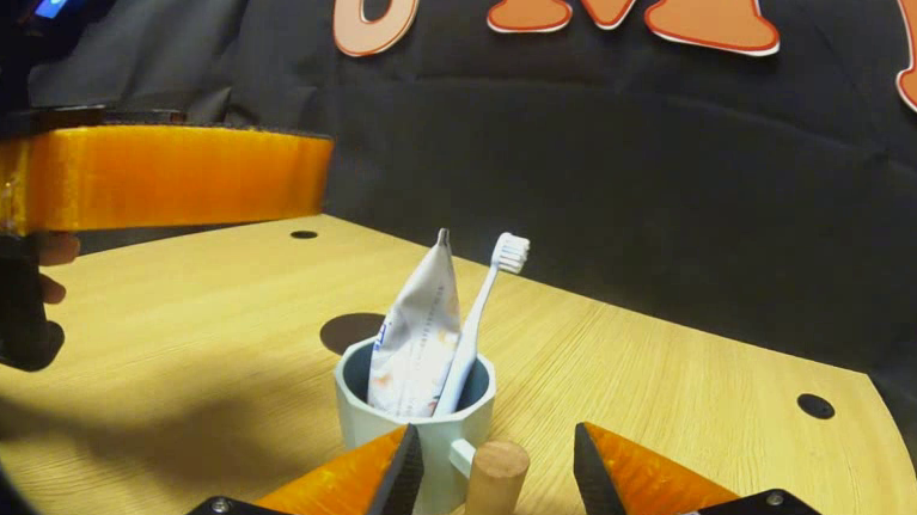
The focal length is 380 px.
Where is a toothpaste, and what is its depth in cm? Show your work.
Position in the image: (411, 349)
Edge pixels: (388, 312), (458, 335)
Span in the image = sqrt((458 - 388)^2 + (335 - 312)^2) = 74 px
Real span: about 3.3 cm
Distance from the camera = focal length * real span / span in the image = 380 * 3.3 / 74 = 16.9 cm
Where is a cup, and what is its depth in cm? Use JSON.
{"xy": [454, 433], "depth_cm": 14.4}
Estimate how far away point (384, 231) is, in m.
0.689
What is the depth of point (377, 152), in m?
0.619
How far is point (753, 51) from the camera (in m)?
0.272
